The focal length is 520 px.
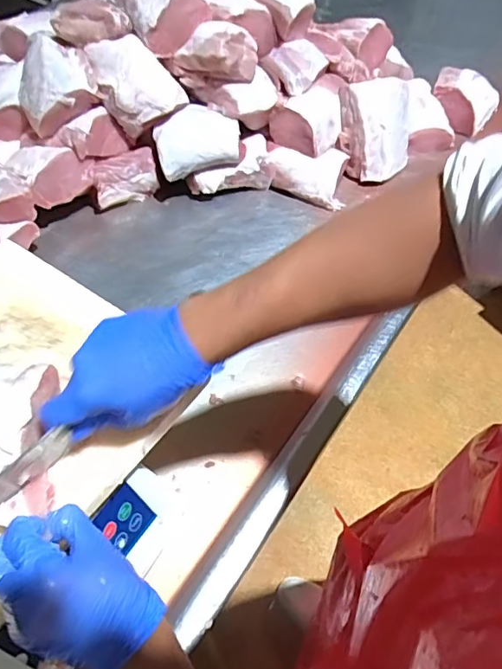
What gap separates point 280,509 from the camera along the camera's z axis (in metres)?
0.58

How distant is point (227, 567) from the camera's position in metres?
0.55

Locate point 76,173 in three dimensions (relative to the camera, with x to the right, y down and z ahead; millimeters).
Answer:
(-284, -262, 839)

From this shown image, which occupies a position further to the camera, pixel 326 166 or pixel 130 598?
pixel 326 166

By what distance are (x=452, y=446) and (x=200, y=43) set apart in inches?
50.60

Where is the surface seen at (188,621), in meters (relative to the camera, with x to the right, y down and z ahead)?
(-0.062, 0.282, 0.503)

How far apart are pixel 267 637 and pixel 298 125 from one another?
1181 mm

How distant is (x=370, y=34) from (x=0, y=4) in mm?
1557

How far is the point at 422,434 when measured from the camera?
1589mm

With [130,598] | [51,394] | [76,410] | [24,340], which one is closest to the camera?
[130,598]

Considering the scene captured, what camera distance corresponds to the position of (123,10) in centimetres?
82.6

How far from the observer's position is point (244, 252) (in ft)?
2.77

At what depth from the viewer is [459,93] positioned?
3.396 ft

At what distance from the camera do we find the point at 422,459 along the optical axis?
1552 millimetres

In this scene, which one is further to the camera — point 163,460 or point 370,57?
point 370,57

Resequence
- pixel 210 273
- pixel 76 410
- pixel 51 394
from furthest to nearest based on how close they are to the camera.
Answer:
pixel 210 273 > pixel 51 394 > pixel 76 410

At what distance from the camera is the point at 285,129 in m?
0.91

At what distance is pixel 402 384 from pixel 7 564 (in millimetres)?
1462

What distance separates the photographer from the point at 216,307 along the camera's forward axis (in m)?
0.38

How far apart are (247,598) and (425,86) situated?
125.0 centimetres

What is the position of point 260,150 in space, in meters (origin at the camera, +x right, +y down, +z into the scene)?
(0.016, -0.326, 0.918)

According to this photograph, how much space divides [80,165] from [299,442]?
57.1 cm

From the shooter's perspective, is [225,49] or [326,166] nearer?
[225,49]
